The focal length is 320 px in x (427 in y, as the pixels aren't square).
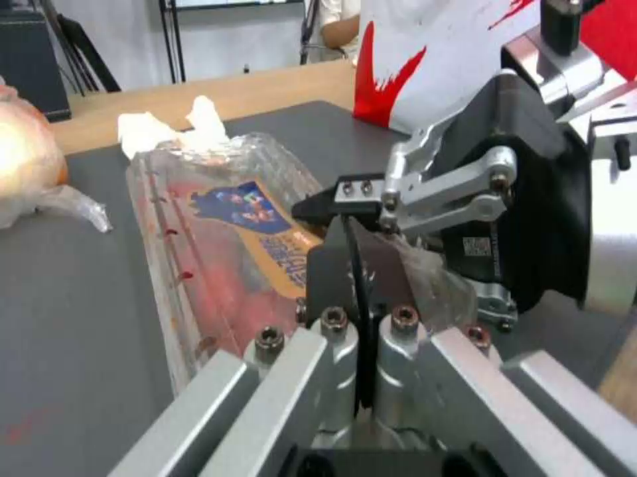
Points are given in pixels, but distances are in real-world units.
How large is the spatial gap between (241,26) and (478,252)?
3003 mm

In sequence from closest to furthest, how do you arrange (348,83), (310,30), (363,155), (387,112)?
(363,155)
(387,112)
(348,83)
(310,30)

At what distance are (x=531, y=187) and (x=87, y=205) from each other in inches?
10.13

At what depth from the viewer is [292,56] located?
10.102ft

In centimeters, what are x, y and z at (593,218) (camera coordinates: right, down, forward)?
(9.4, -0.6, 10.9)

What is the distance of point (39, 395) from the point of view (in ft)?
0.420

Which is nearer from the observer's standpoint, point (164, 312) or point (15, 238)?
point (164, 312)

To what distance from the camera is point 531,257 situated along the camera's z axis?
0.423 feet

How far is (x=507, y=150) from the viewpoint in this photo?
0.362 feet

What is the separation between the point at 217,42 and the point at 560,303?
294.0 cm

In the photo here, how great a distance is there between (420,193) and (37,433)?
6.43 inches

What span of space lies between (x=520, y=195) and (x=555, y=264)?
0.028m

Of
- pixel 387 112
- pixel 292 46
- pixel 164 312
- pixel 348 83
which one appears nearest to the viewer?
pixel 164 312

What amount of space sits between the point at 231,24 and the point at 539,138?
117.06 inches

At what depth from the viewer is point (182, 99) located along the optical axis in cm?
48.6

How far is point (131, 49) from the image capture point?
2281 mm

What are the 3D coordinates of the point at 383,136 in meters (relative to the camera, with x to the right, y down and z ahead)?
(0.073, -0.088, 0.361)

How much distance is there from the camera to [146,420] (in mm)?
121

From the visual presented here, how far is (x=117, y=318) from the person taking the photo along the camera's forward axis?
15.8 cm

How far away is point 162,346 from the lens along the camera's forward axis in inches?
5.83

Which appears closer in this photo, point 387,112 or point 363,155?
point 363,155

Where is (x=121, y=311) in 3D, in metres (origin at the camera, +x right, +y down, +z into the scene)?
(-0.099, 0.027, 0.161)
